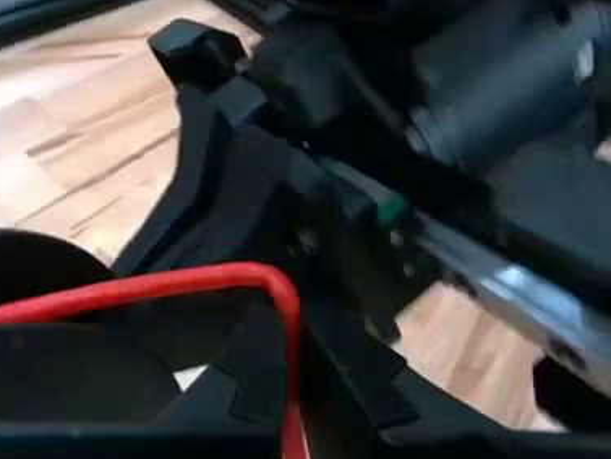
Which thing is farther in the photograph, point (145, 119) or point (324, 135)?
point (145, 119)

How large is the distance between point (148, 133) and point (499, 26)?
29.6 centimetres

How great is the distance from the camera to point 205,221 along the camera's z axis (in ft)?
0.40

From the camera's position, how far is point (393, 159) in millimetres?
116

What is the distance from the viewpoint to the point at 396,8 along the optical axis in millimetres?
105

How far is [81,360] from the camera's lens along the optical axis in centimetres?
8.5

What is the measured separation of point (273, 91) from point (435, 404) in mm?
84

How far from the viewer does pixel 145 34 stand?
0.44 metres

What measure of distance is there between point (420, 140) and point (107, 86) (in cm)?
33.4

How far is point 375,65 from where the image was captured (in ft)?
0.38

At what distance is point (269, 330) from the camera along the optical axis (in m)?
0.09

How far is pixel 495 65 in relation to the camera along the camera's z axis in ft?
0.39

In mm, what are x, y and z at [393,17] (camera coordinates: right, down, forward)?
(17, -42, 108)

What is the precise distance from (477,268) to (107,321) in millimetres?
76

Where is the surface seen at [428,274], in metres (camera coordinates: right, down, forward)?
(0.026, 0.010, 0.121)

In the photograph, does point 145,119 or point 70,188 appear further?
point 145,119

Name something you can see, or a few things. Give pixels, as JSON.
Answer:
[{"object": "red cord", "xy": [292, 380]}]
